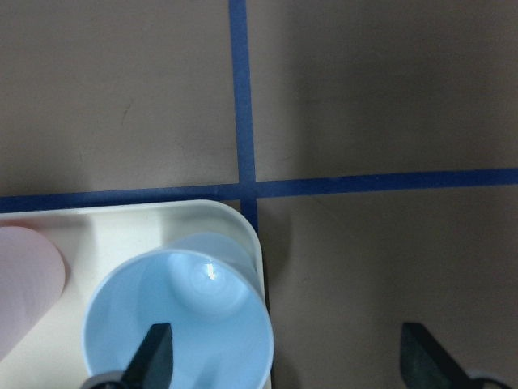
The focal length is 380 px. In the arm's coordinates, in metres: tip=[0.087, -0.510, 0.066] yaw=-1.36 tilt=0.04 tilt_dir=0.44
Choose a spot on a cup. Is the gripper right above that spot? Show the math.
Cup: pixel (197, 284)
Spot straight below the gripper: (283, 280)
Error right in the picture ≈ -0.053 m
Error up in the picture ≈ -0.001 m
Picture right, in the arm's axes = (cos(yaw), sin(yaw)) = (cos(-1.36), sin(-1.36)) = (0.209, -0.978)
Picture up, in the arm's axes = (-sin(yaw), cos(yaw)) = (0.978, 0.209)
Move = error right × picture right + error up × picture up = -0.053 × (0.209, -0.978) + (-0.001) × (0.978, 0.209) = (-0.012, 0.052) m
Goal = tip + move = (0.087, -0.510) + (-0.012, 0.052) = (0.075, -0.458) m
Distance to move = √((-0.012)² + 0.052²) = 0.053 m
Lined up (within 0.02 m)? 0.053 ≥ 0.02, so no
